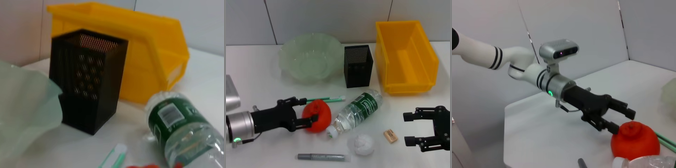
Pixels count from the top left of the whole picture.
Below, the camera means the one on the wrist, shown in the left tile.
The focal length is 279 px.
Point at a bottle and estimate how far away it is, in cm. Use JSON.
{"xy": [186, 136], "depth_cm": 27.2}
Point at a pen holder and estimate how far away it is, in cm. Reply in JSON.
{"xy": [87, 81], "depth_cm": 32.2}
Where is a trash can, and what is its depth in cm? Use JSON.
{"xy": [140, 58], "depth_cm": 39.9}
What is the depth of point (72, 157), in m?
0.298
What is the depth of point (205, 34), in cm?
78.9
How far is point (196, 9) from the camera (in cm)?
78.4
